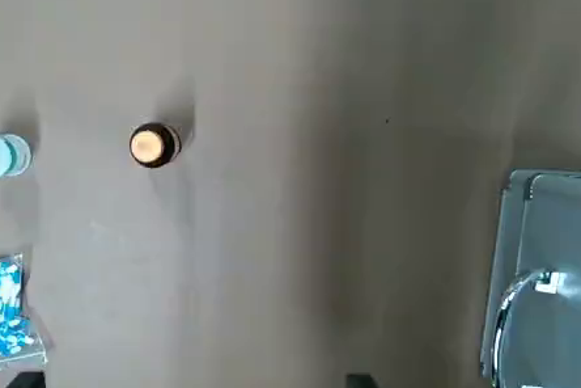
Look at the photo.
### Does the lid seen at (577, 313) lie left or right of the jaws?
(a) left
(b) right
(b)

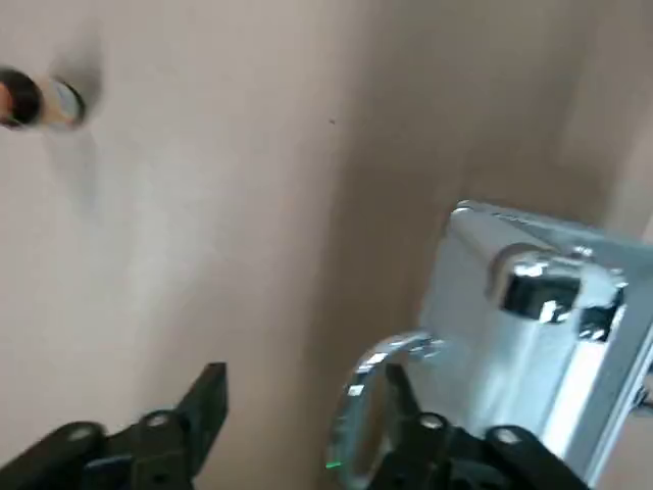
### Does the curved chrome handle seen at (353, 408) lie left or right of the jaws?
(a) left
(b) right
(b)

